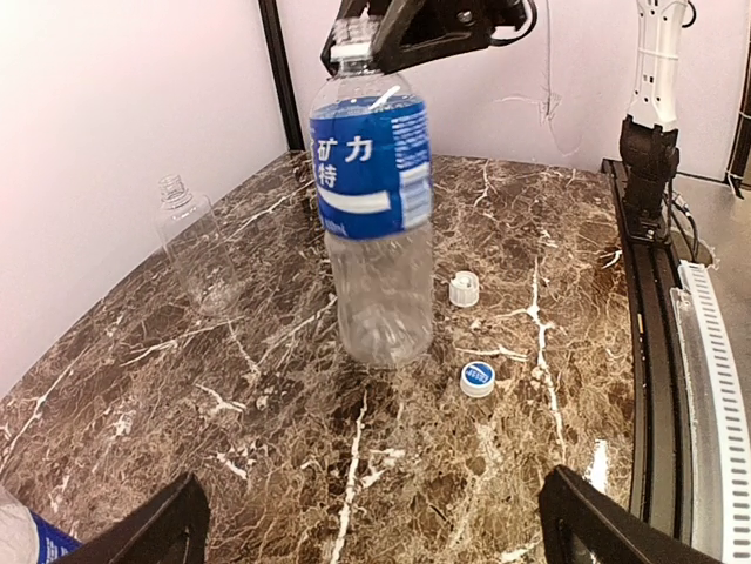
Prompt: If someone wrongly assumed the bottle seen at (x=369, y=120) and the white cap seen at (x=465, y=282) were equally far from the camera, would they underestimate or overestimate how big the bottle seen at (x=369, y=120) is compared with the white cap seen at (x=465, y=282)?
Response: overestimate

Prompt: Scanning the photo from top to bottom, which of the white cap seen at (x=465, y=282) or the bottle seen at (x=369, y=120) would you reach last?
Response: the white cap

